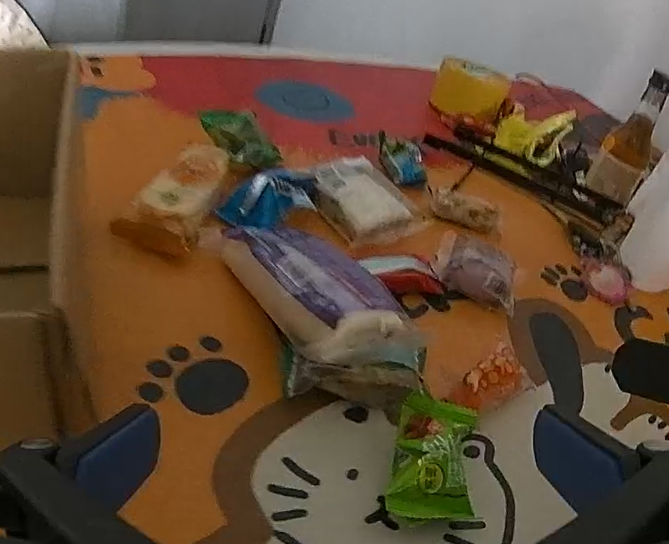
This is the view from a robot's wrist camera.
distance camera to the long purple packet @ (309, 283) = 275 millimeters
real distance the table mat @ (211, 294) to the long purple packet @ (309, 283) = 74 millimeters
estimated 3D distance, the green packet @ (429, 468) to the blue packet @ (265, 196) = 194 millimeters
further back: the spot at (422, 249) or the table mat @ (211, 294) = The spot at (422, 249)
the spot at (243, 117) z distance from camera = 415 millimeters
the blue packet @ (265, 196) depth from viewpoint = 360 millimeters
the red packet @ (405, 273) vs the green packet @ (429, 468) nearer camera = The green packet
